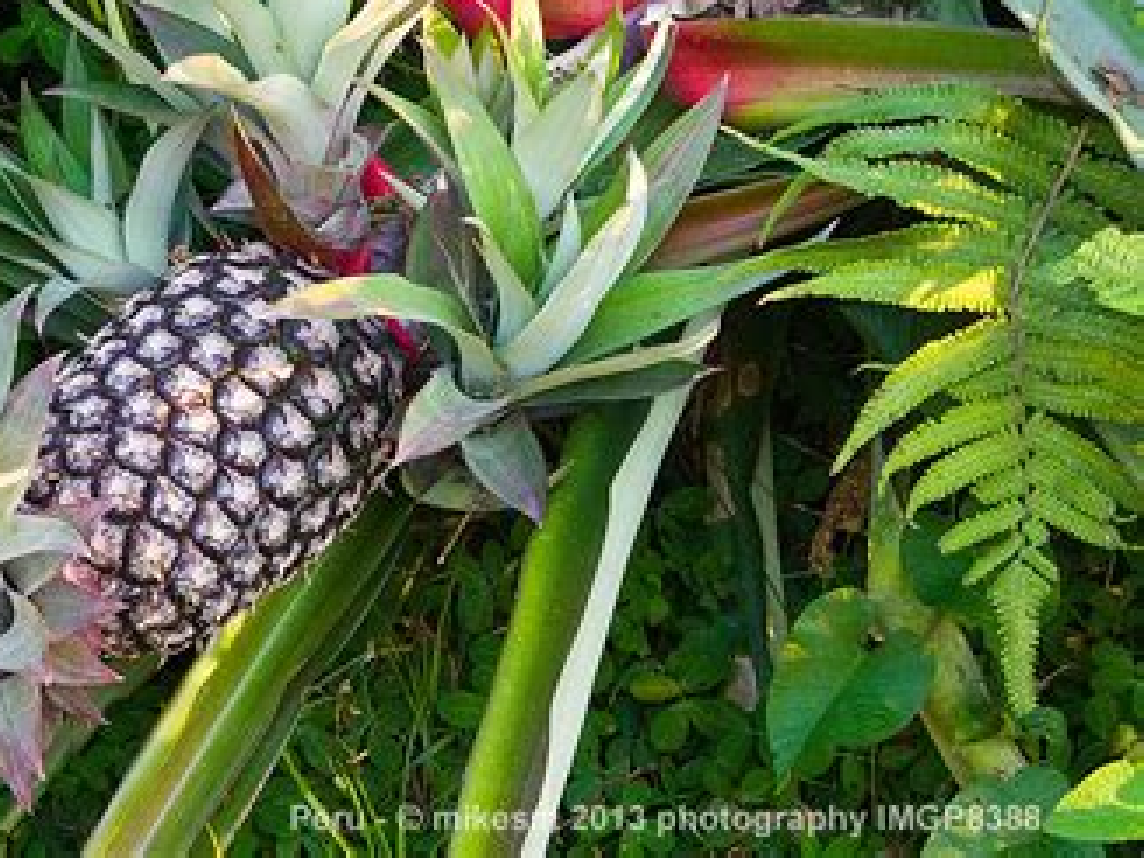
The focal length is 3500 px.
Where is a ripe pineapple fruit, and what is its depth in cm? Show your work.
Location: (215, 443)
Endpoints: (106, 639), (316, 271)
Span in pixels = sqrt((316 - 106)^2 + (639 - 271)^2) = 424 px
Actual span ≈ 15.0 cm
Depth = focal length * actual span / span in pixels = 3500 * 15.0 / 424 = 123.8 cm
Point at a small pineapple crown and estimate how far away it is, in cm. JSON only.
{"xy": [530, 239], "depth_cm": 124.3}
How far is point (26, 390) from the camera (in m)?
1.202
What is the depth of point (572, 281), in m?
1.227
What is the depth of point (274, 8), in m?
1.270
